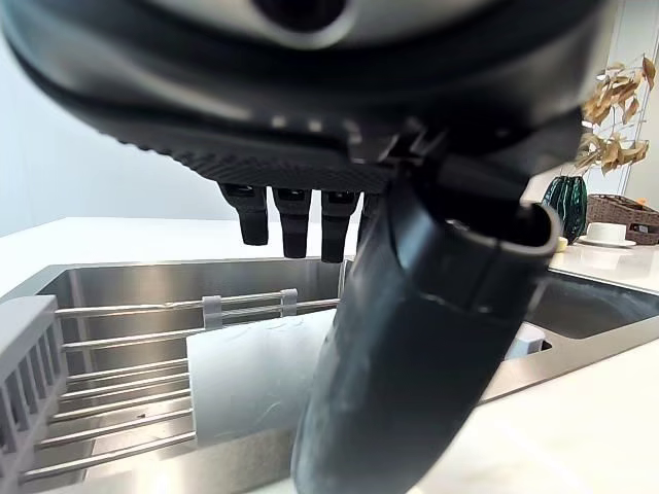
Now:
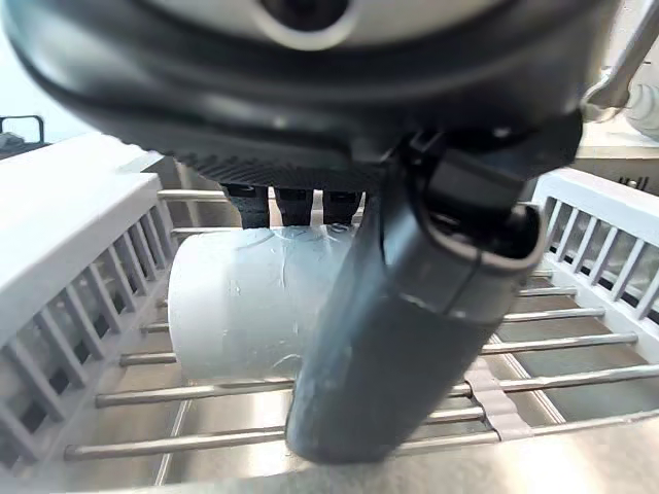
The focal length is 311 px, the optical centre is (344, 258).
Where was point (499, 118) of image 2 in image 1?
on the gripper
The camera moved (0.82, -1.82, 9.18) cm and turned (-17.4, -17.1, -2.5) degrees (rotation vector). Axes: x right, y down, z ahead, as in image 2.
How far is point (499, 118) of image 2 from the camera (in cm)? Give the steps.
Same point in image 1: it moves with the camera, so can't triangulate
Estimated depth ≈ 5.7 cm
